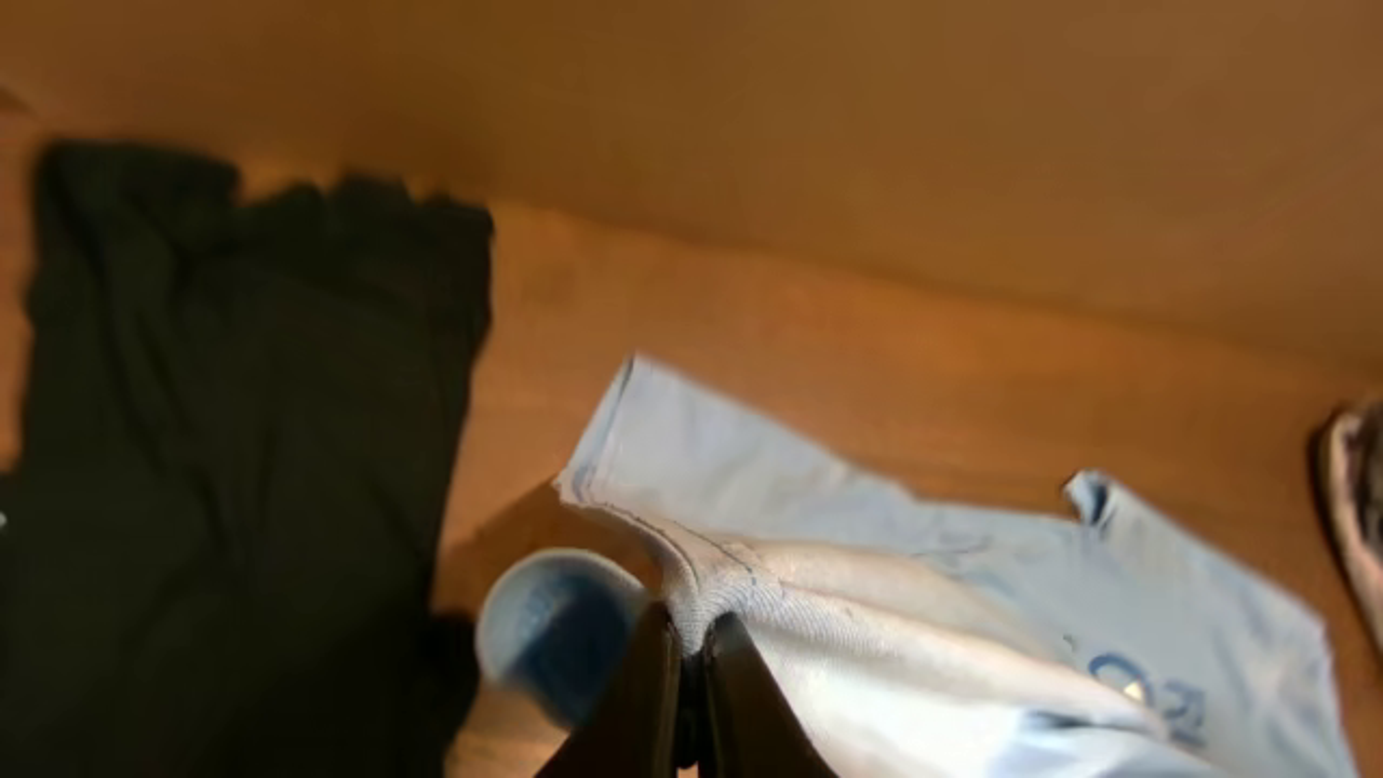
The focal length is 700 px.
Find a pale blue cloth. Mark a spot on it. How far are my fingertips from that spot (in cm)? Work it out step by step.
Where the fingertips would meet: pixel (687, 639), depth ≈ 9.5 cm
Pale blue cloth: pixel (1139, 606), depth ≈ 53.7 cm
Forward = object depth - fingertip depth = 53.7 - 9.5 = 44.2 cm
Right of the fingertips ≈ 34.5 cm
Down from the fingertips ≈ 13.3 cm
Distance = √(forward² + right² + down²) = √(44.2² + 34.5² + 13.3²) = 57.6 cm
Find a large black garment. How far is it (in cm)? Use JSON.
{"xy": [262, 331], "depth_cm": 45.4}
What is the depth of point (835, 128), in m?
0.425
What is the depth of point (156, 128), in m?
0.493
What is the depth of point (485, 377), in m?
0.501
